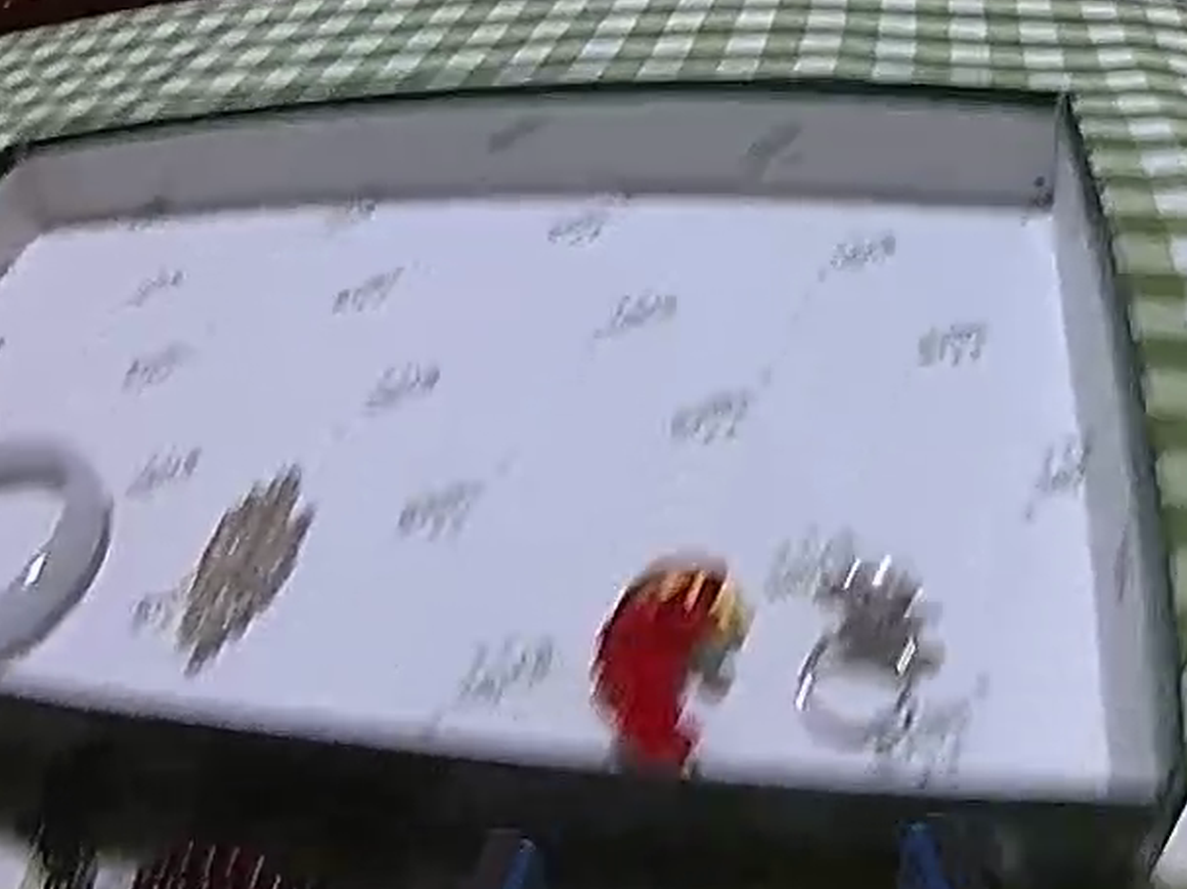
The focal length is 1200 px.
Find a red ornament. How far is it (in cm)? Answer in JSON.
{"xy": [681, 620], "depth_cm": 20.0}
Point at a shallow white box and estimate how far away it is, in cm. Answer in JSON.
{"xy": [538, 346], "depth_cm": 27.4}
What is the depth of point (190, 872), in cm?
17.6
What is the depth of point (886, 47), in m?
0.425
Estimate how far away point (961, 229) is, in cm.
29.7
